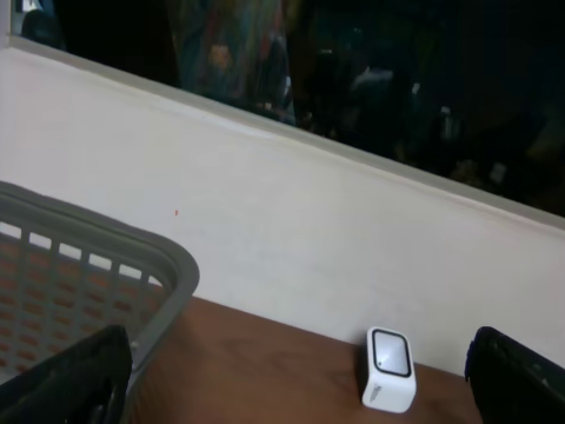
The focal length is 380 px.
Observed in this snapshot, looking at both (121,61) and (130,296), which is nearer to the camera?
(130,296)

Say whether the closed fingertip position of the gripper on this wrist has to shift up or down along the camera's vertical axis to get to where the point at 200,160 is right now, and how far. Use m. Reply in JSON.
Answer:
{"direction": "up", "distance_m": 0.122}

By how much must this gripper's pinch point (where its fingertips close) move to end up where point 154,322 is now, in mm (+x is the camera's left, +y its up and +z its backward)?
(105, -55, -216)

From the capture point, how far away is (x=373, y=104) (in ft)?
2.141

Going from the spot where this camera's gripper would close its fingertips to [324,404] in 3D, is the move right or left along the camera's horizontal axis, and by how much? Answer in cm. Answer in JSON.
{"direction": "right", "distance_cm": 6.7}

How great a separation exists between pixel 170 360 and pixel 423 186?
505 mm

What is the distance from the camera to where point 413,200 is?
655 millimetres

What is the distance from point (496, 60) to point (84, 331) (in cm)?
71.4

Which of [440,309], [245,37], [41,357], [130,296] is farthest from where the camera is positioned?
[440,309]

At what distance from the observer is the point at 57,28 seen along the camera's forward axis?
0.656 metres

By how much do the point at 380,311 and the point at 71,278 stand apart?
54.6 cm

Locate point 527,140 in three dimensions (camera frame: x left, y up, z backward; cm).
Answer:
(-43.1, 12.5, -65.0)

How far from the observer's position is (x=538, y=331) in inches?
28.62

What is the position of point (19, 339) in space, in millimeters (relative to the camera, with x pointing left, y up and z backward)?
(313, -152, -463)

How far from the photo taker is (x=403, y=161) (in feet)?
2.239

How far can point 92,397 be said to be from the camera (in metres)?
0.082

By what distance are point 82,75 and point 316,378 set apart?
64.6 cm

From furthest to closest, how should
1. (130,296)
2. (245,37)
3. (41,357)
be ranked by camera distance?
(245,37) > (41,357) > (130,296)

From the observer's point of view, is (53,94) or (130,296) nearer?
(130,296)

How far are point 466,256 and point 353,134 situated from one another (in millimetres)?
302

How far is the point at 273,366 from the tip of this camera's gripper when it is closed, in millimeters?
616

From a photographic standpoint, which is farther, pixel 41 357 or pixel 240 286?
pixel 240 286

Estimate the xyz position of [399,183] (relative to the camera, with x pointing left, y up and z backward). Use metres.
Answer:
(-0.200, 0.049, -0.646)

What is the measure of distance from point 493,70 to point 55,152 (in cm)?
76.6

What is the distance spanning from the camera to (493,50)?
60.6 centimetres

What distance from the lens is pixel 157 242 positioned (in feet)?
1.352

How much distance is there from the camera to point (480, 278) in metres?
0.697
